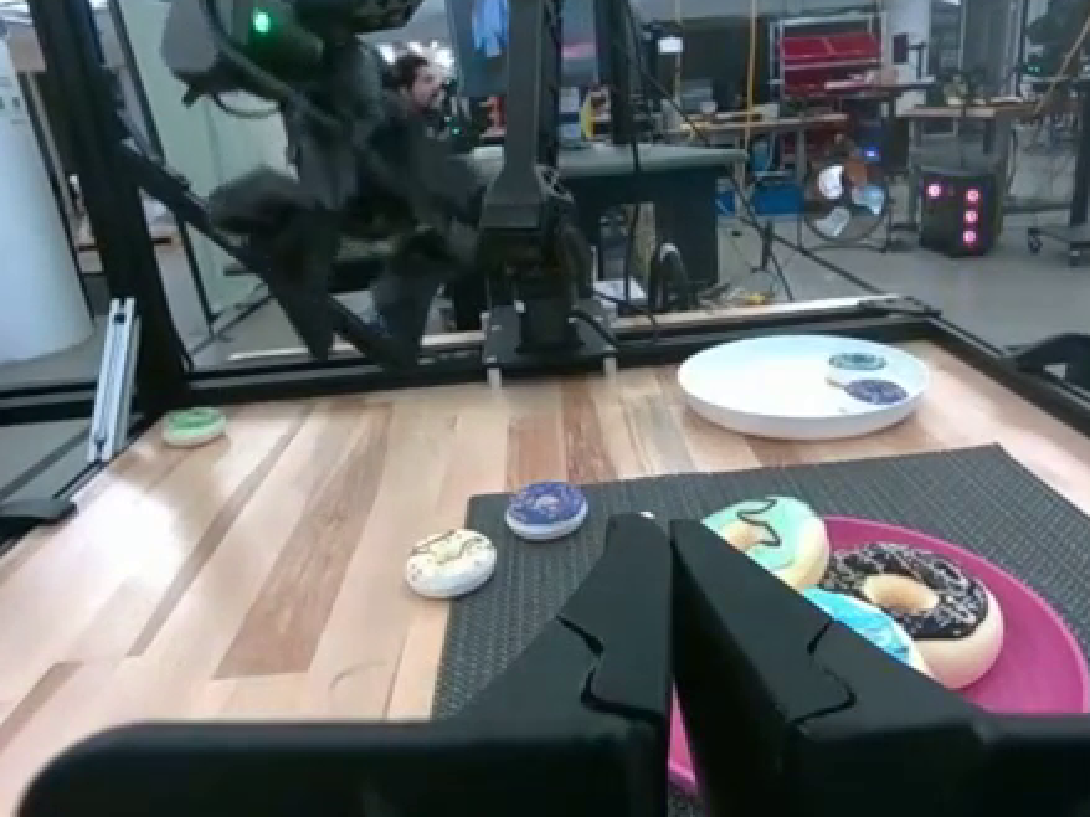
I'm about to grab the tiny cream donut at <450, 564>. How wide is it? Use millimeters. Number only.
Answer:
47
For the log: distance between the pink plate at <1036, 681> and the tiny cream donut at <450, 564>? Use millimeters. Number only.
Answer:
273
Which is the more distant of the tiny cream donut at <450, 564> and the pink plate?
Answer:
tiny cream donut
